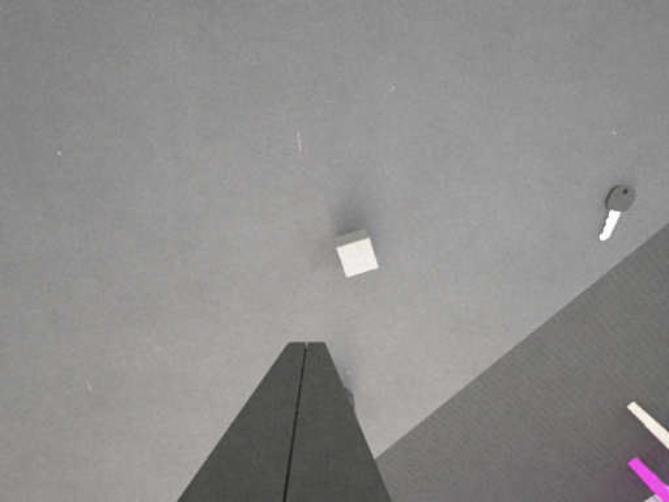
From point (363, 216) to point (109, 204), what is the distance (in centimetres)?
17.7

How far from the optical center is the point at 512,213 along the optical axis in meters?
0.262

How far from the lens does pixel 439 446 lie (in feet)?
4.689

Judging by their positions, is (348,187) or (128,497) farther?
(128,497)

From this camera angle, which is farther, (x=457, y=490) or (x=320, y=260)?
(x=457, y=490)

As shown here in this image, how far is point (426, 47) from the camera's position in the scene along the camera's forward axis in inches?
8.79

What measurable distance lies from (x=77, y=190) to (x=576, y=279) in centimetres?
37.2

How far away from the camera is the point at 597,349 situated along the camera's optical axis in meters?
1.302

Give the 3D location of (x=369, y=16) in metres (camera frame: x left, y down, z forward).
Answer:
(-0.021, -0.141, 0.216)

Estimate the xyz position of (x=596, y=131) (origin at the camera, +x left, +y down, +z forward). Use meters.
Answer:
(-0.179, -0.081, 0.245)

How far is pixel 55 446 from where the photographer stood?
1.041ft

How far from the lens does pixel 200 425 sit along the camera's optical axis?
31.6cm

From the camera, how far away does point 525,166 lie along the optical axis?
251 millimetres

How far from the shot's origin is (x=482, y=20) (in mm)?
219

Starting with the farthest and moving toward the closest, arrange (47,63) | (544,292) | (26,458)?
(26,458)
(544,292)
(47,63)

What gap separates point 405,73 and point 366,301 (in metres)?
0.162

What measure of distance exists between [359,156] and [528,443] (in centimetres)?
165.2
